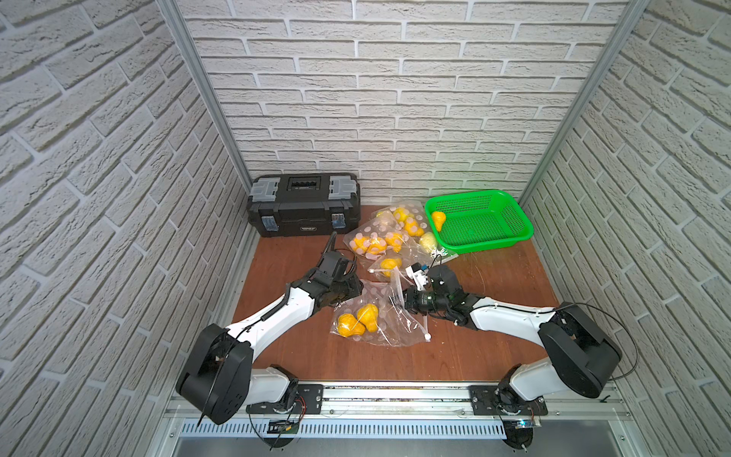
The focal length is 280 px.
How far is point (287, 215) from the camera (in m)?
1.018
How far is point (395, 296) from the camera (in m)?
0.794
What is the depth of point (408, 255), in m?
1.041
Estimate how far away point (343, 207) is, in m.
0.990
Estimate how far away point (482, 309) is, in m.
0.617
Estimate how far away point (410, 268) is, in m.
0.837
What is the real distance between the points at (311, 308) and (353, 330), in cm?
30.0
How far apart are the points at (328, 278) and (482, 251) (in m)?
0.674
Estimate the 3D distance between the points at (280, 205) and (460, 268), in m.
0.695
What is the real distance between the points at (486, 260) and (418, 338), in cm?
45.5
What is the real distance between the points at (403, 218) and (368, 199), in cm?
22.8
